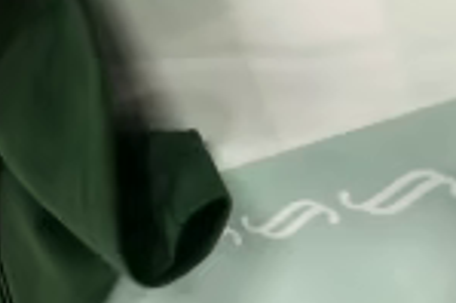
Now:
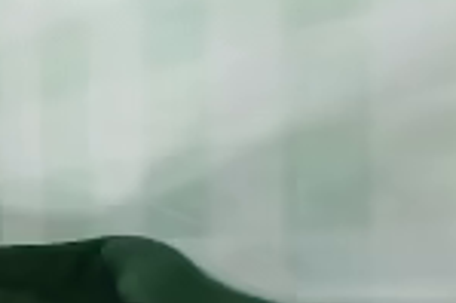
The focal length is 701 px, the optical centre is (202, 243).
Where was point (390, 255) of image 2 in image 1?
out of view
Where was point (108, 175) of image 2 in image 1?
out of view
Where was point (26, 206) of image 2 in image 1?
out of view
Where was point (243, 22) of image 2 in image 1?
out of view
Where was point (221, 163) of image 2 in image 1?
out of view
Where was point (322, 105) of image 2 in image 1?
out of view
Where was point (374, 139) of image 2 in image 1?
out of view
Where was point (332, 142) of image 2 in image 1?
out of view
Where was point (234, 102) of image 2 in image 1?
out of view
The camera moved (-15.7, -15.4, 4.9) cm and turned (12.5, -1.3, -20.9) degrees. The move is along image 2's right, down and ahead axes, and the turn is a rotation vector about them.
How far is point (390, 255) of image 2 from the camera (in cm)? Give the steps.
Same point in image 1: out of view, so can't triangulate
Depth by eye ≈ 24.7 cm
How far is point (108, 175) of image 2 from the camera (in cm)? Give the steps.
Same point in image 1: out of view, so can't triangulate
Depth by eye ≈ 34.1 cm
